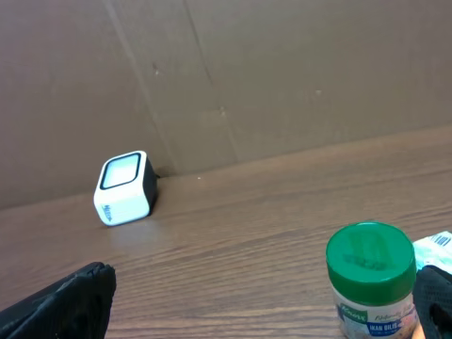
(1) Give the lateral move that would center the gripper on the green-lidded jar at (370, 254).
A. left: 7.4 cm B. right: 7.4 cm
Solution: B
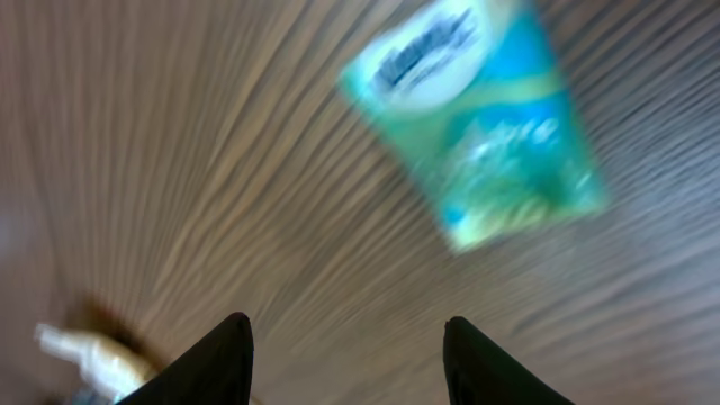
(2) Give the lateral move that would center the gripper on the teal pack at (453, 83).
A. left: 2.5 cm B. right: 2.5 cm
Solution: B
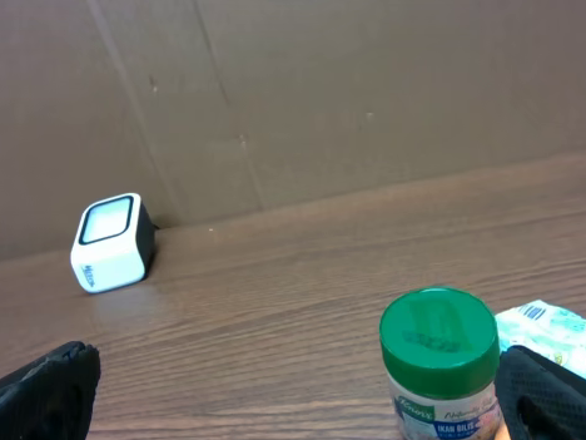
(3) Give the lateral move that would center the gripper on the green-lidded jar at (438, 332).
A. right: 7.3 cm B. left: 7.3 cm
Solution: A
